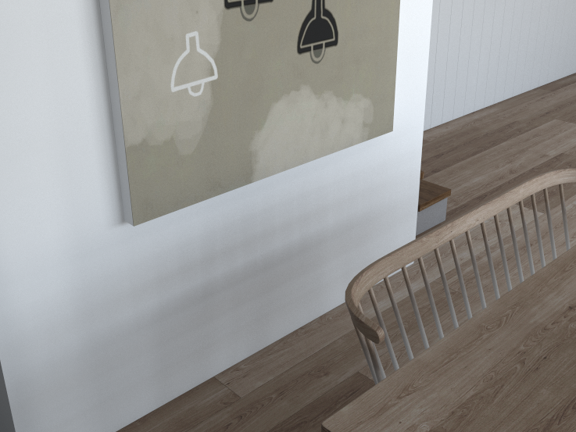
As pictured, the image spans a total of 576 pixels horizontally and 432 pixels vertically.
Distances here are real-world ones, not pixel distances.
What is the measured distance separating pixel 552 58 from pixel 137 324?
213 inches

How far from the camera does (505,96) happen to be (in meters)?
6.12

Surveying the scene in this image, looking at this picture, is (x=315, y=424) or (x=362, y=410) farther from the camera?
(x=315, y=424)

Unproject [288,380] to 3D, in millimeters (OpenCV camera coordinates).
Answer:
(4, 643, 2740)

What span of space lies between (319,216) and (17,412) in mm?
1372

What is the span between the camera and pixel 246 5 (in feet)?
7.26

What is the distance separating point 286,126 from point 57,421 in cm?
128

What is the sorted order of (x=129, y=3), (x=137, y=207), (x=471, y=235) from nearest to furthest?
(x=129, y=3), (x=137, y=207), (x=471, y=235)

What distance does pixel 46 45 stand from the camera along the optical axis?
1.85 meters

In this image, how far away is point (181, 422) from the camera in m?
2.53

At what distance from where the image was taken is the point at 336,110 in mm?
2683

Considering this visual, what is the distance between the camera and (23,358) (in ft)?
6.96

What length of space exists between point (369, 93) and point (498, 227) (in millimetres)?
801

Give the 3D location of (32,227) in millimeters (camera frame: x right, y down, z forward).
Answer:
(-749, 34, 2001)

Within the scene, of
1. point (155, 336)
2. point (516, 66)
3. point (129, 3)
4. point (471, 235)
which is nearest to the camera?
point (129, 3)

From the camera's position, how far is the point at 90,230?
2142 mm

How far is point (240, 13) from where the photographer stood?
2.21 meters

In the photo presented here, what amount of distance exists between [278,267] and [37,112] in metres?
1.25

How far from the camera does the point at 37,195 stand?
77.8 inches

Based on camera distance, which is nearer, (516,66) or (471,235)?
(471,235)

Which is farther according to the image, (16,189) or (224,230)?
(224,230)

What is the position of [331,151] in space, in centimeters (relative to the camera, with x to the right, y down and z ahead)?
(17, -26, 274)

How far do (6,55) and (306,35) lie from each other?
1065 millimetres
